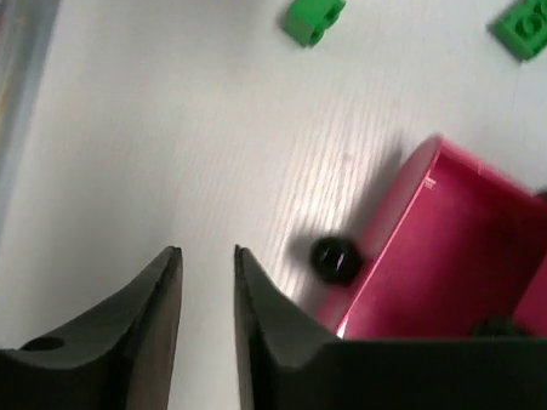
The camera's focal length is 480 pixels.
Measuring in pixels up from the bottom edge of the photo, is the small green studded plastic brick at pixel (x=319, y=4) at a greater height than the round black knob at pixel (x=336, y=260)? yes
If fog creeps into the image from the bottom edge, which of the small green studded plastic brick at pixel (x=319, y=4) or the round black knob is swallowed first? the round black knob
